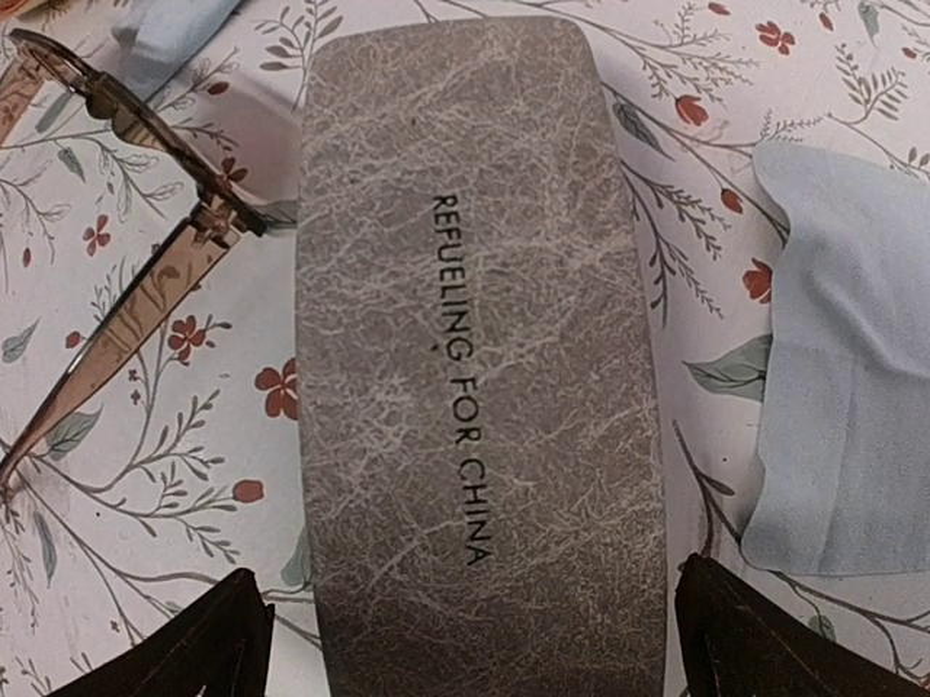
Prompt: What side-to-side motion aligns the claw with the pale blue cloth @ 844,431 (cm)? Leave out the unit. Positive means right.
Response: 10.5

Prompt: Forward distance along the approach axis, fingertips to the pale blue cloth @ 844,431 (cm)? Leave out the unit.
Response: 2.7

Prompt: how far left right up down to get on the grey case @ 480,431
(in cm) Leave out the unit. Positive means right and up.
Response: 0.1, 3.9

